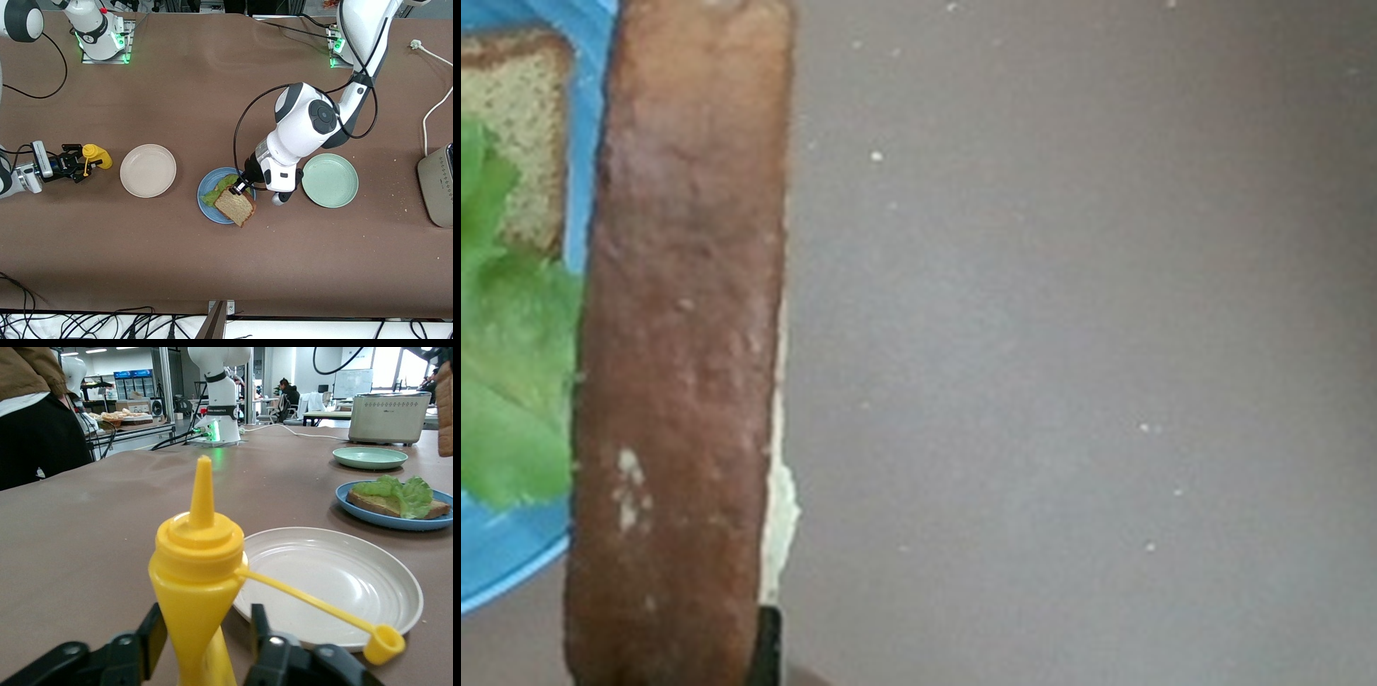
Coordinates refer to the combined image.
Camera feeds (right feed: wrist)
Could you estimate how far the bread slice at <497, 95> is from the camera? approximately 0.312 metres
how far away is the surface at <636, 569> from the camera in this shot approximately 0.122 metres
Which is at a greater distance from the camera, the surface at <497, 74> or the surface at <1371, 670>? the surface at <1371, 670>
Tell me the distance from the camera to the surface at <1146, 182>. approximately 0.470 metres
Give the depth of the surface at <985, 336> relative to the camera. approximately 0.462 metres
From where this photo was taken, how far away is the surface at <900, 479>? approximately 0.470 metres
What's the spatial distance between the bread slice at <497, 95> and the surface at <1371, 670>? approximately 0.536 metres
